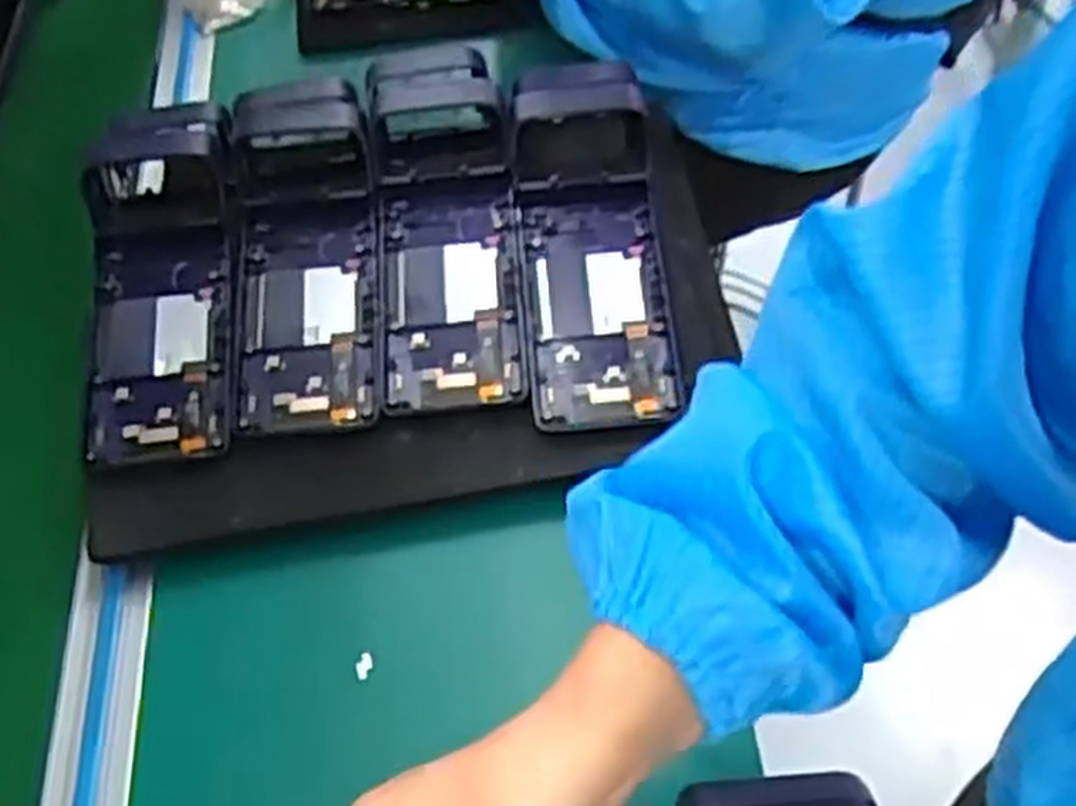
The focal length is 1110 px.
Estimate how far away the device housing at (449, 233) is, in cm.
65.0
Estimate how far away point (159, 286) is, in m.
0.62
